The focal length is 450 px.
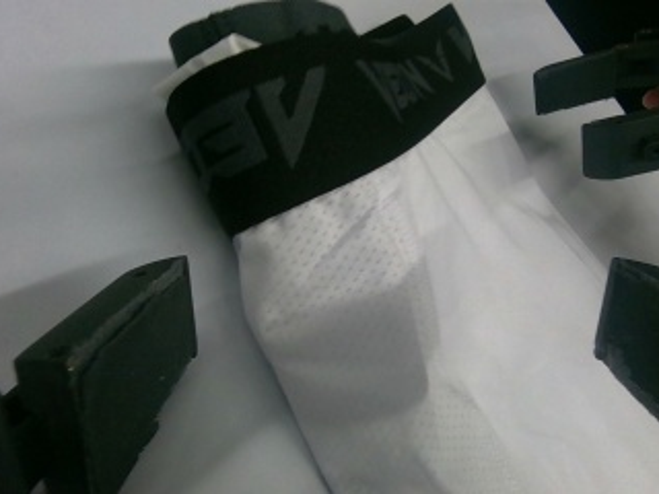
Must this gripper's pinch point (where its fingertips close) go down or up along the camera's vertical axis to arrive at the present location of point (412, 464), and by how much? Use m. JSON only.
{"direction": "down", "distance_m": 0.050}

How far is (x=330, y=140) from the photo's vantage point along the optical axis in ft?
0.376

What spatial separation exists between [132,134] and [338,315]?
76 mm

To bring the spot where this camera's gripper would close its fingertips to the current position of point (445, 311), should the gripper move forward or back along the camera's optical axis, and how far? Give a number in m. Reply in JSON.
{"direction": "forward", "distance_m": 0.041}

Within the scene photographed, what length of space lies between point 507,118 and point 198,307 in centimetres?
20.5

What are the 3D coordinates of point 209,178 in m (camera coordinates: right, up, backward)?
(-0.030, 0.017, -0.114)

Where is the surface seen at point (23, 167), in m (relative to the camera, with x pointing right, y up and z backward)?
(-0.071, 0.019, -0.108)

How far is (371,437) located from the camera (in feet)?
0.381

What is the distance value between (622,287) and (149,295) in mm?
85

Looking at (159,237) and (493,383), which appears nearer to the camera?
(159,237)

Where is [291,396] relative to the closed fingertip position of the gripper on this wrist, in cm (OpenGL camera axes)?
(-2.6, -3.1, -0.3)

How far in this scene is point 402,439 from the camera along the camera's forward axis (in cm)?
11.6

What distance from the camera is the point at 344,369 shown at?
114 millimetres

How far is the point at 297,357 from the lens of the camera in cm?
11.3

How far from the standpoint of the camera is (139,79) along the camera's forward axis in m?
0.136

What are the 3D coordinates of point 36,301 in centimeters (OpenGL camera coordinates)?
(-6.2, -1.2, -9.8)

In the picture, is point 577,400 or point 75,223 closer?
point 75,223

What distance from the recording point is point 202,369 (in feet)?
0.356

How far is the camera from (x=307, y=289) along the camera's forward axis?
0.362 ft

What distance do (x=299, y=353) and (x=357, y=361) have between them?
0.048ft

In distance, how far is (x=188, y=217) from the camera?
12.3cm

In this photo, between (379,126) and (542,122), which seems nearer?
(379,126)

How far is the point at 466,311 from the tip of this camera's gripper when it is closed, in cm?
6.1

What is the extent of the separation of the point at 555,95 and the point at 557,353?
13.6 cm

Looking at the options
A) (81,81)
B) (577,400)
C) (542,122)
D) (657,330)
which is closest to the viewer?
(657,330)

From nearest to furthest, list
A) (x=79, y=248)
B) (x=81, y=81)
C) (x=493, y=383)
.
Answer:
(x=79, y=248)
(x=81, y=81)
(x=493, y=383)

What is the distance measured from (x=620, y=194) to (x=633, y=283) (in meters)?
0.244
